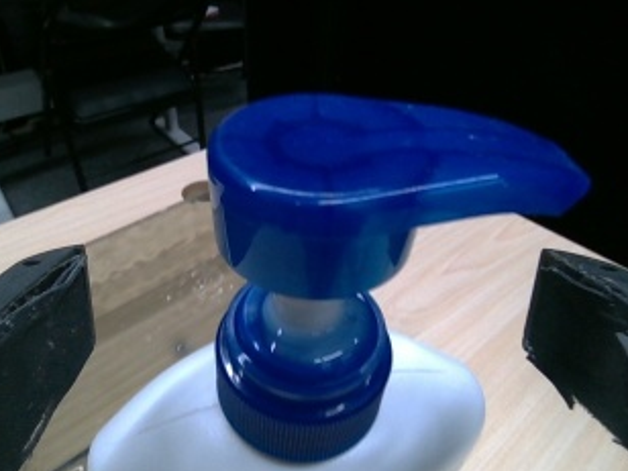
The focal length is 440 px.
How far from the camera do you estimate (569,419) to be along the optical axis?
1.093 feet

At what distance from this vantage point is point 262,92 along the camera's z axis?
145.6cm

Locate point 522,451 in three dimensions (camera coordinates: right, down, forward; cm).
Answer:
(13.9, 14.5, 31.0)

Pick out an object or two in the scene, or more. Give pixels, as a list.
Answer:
- bottle (286, 431)

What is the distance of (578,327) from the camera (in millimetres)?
83

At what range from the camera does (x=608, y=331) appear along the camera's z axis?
0.254 feet

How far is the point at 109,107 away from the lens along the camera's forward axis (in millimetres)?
1137

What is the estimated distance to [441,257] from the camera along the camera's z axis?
46.2cm

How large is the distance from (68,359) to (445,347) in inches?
13.36

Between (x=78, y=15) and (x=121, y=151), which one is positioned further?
(x=121, y=151)

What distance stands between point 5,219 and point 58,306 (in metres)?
1.632

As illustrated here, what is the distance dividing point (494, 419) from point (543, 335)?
0.898 ft

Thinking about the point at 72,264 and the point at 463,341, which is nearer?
the point at 72,264

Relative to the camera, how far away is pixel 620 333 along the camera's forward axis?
7.5 cm

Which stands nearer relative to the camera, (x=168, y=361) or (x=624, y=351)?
(x=624, y=351)

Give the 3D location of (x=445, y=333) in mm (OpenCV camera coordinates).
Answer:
(110, 83, 386)

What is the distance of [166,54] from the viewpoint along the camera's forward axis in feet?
4.321

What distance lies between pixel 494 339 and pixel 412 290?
0.078m
